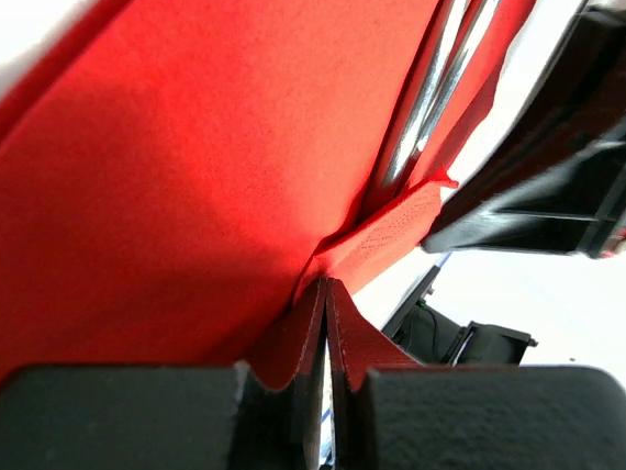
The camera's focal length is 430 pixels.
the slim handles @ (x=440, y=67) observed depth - 121 mm.
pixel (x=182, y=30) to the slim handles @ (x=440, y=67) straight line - 89 mm.
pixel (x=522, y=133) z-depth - 212 mm.
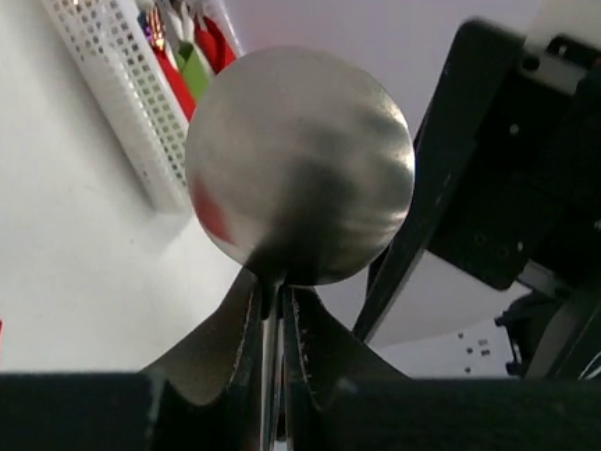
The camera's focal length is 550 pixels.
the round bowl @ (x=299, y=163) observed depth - 108 mm.
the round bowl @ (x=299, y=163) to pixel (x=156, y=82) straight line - 454 mm.
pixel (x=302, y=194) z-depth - 111 mm.
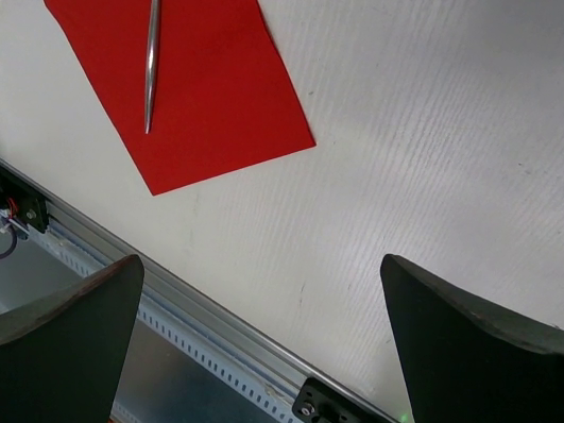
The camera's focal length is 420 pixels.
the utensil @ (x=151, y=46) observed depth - 316 mm.
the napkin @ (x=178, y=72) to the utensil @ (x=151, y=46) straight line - 29 mm.
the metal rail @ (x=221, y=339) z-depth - 472 mm.
